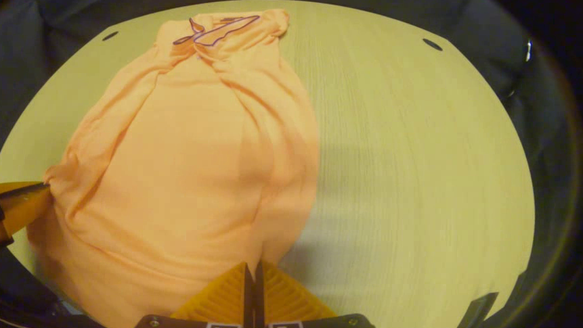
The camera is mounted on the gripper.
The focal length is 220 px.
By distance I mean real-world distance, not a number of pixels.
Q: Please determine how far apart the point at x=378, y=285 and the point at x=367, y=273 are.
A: 1.6 cm
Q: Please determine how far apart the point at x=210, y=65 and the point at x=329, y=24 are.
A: 29.4 cm
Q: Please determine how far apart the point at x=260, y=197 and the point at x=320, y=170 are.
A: 5.5 cm
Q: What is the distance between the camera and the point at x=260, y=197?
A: 15.9 cm
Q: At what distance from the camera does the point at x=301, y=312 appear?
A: 7.9 cm
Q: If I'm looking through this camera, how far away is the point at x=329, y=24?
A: 35.9 cm
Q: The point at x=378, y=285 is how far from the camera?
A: 13.5 cm
